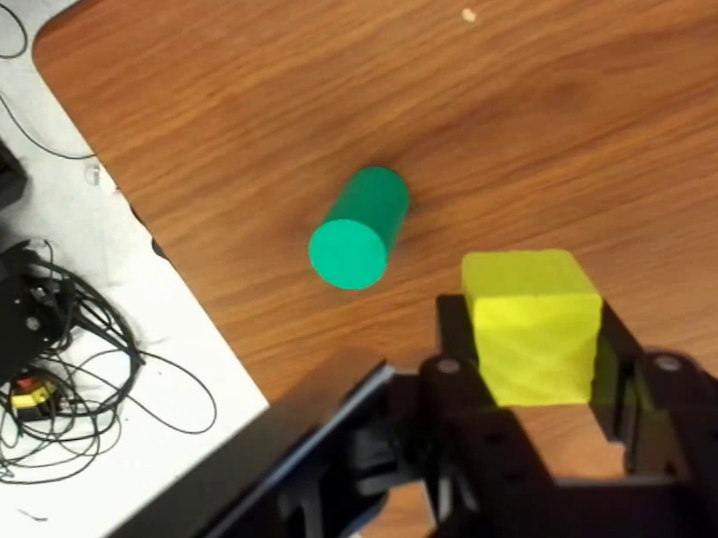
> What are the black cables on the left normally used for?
Carrying power or data
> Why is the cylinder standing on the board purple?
It isn't purple; it's green.
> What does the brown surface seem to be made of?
It seems to be made of wood, or a board with a wood-grain finish.
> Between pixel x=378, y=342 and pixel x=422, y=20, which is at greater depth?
Pixel x=378, y=342.
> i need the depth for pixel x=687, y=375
About 11.9 cm.
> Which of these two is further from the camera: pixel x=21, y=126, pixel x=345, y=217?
Pixel x=21, y=126.
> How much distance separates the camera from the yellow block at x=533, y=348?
About 14.6 cm.
